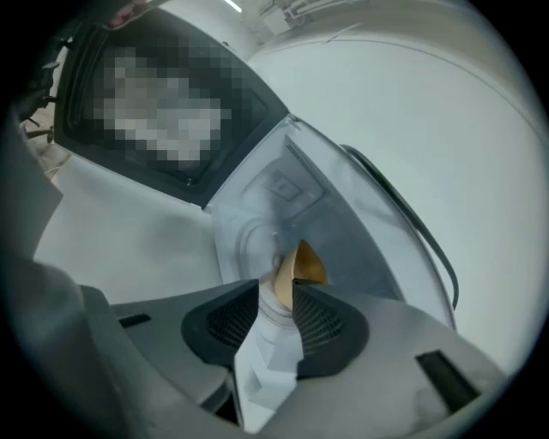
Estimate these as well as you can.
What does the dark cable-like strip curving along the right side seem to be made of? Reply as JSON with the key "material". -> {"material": "rubber or plastic"}
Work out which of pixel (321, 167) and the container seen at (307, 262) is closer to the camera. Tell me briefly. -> Should be pixel (321, 167).
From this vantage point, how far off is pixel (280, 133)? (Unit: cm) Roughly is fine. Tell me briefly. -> Looks like 19 cm.
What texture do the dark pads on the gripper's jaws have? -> Fine raised ridges
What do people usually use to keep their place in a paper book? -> A bookmark
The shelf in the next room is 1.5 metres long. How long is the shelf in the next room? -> 1.5 metres
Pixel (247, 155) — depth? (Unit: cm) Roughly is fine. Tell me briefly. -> Close to 20 cm.
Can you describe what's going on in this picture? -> A wide-angle view from a gripper shows its jaws around a tan, cup-like object in front of an open microwave-like appliance with a pale interior.
